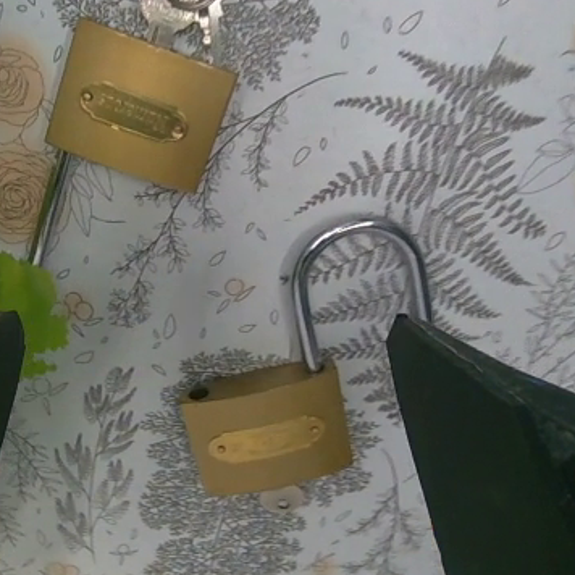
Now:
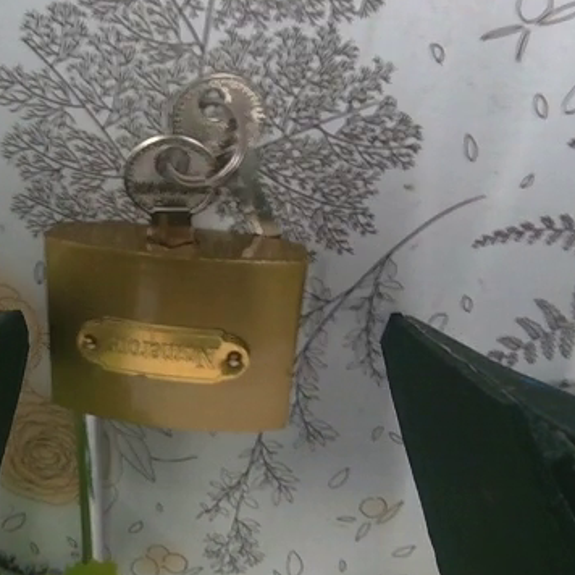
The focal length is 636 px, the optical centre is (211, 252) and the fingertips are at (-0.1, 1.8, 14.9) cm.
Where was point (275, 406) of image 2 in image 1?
[192, 174]
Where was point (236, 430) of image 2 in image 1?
[162, 191]
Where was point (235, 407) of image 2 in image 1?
[168, 166]
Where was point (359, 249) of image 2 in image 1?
[267, 89]
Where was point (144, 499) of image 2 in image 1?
[77, 251]
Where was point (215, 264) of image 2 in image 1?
[185, 62]
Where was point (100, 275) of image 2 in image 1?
[110, 51]
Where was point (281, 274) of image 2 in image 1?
[221, 79]
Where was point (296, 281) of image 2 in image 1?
[227, 89]
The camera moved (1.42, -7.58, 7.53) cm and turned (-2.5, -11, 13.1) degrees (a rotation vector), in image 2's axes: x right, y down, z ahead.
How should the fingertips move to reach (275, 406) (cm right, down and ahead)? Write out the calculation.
Match in image 1: (192, 174)
Lens distortion: small
With the camera's turn undone = (192, 174) rotated by (2.5, 11, -13.1) degrees = (293, 137)
Shift in y = 137 − 406 = -269 px
Pixels from centre = 137 − 252 = -115 px
Depth = (focal length × move down − pixels from centre × move ahead) ÷ shift = (636 × (-7.58) − (-115) × 7.53) ÷ (-269) = (-4820.88 − (-865.95)) ÷ (-269) = -3954.93 ÷ (-269) = 14.7 cm
Right of the camera = (x − centre x) × depth ÷ focal length = (275 − 211) × 14.7 ÷ 636 = 1.5 cm
Down from the camera = (y − centre y) × depth ÷ focal length = (406 − 252) × 14.7 ÷ 636 = 3.6 cm
Offset = (right, down, depth) − fingertips = (1.5, 3.6, 14.7) − (-0.1, 1.8, 14.9) = (1.6, 1.8, -0.2) cm
Between the fingers? yes
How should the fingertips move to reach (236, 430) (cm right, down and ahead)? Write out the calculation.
Match in image 1: (162, 191)
Lens distortion: small
With the camera's turn undone = (162, 191) rotated by (2.5, 11, -13.1) degrees = (268, 162)
Shift in y = 162 − 430 = -268 px
Pixels from centre = 162 − 252 = -90 px
Depth = (focal length × move down − pixels from centre × move ahead) ÷ shift = (636 × (-7.58) − (-90) × 7.53) ÷ (-268) = (-4820.88 − (-677.7)) ÷ (-268) = -4143.18 ÷ (-268) = 15.5 cm
Right of the camera = (x − centre x) × depth ÷ focal length = (236 − 211) × 15.5 ÷ 636 = 0.6 cm
Down from the camera = (y − centre y) × depth ÷ focal length = (430 − 252) × 15.5 ÷ 636 = 4.3 cm
Offset = (right, down, depth) − fingertips = (0.6, 4.3, 15.5) − (-0.1, 1.8, 14.9) = (0.7, 2.5, 0.6) cm
Between the fingers? no
